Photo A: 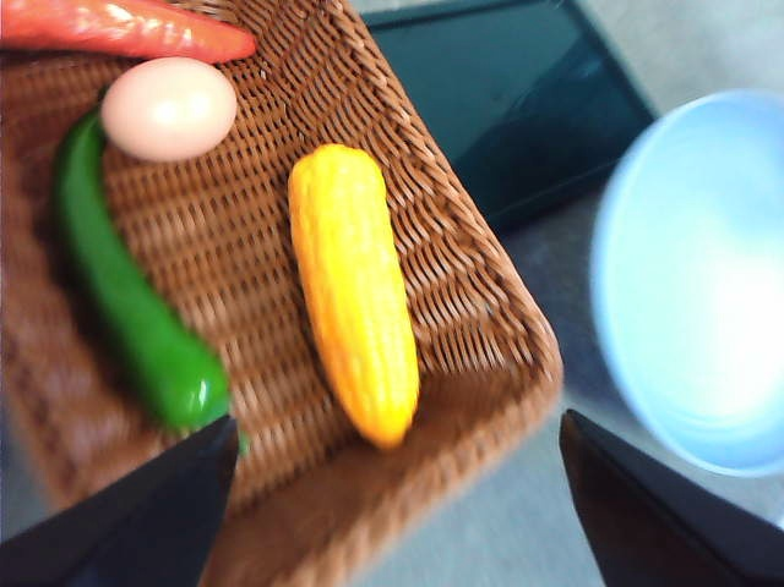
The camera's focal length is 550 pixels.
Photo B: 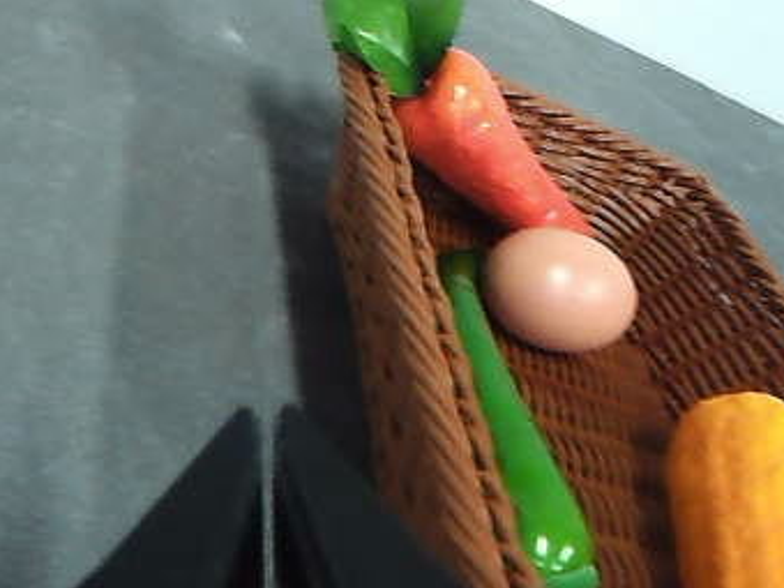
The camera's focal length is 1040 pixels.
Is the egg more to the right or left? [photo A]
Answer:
left
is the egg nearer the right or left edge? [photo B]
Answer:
right
